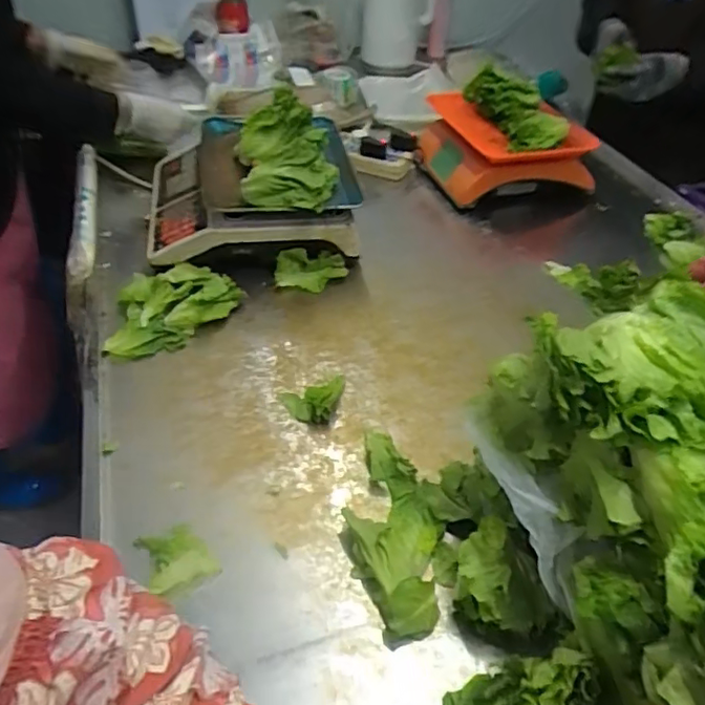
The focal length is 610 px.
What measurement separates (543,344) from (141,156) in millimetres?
834

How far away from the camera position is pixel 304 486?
0.650m

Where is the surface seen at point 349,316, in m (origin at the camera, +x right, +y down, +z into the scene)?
(-0.004, -0.051, 0.851)

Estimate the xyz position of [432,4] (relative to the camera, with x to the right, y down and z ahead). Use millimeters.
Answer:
(201, -872, 1525)

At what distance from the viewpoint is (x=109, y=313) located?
0.818 meters

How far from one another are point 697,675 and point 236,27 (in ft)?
4.839

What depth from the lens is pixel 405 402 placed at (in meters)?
0.746

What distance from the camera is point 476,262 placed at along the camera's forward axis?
100.6 cm

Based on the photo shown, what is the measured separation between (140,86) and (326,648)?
106.0 centimetres

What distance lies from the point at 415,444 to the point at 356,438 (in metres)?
0.069

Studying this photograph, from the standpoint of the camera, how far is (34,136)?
39.68 inches

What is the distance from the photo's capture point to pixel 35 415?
122.7 centimetres

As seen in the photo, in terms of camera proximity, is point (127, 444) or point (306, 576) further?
point (127, 444)

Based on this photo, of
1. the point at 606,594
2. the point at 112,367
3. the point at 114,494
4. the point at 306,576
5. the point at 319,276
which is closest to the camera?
the point at 606,594

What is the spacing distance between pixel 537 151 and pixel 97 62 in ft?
2.527

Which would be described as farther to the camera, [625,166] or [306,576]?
[625,166]

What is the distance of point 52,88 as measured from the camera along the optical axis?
36.24 inches

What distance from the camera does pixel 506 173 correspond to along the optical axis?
1042 millimetres

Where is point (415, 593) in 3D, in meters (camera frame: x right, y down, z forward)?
(0.056, 0.213, 0.538)

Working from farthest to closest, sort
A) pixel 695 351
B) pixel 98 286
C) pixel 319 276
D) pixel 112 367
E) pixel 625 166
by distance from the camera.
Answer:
pixel 625 166
pixel 319 276
pixel 98 286
pixel 112 367
pixel 695 351

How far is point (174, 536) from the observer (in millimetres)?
577

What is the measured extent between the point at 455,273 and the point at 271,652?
655 millimetres

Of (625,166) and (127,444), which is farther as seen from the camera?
(625,166)
